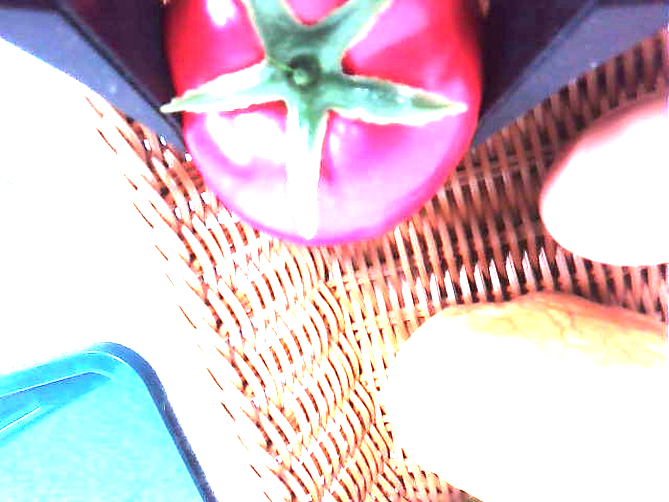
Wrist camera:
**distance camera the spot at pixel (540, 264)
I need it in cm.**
16.4 cm

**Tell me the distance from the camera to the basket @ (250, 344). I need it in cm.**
15.0 cm

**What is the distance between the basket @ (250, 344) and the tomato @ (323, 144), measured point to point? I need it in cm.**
8.2 cm

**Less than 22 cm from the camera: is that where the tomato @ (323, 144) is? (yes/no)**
yes

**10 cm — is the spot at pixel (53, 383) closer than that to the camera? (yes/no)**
no

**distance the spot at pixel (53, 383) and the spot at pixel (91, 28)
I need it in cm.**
20.9 cm

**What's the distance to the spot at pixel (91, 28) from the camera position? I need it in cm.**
7.6 cm

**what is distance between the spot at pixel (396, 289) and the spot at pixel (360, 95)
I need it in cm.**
10.8 cm

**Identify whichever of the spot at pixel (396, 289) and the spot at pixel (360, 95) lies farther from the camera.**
the spot at pixel (396, 289)

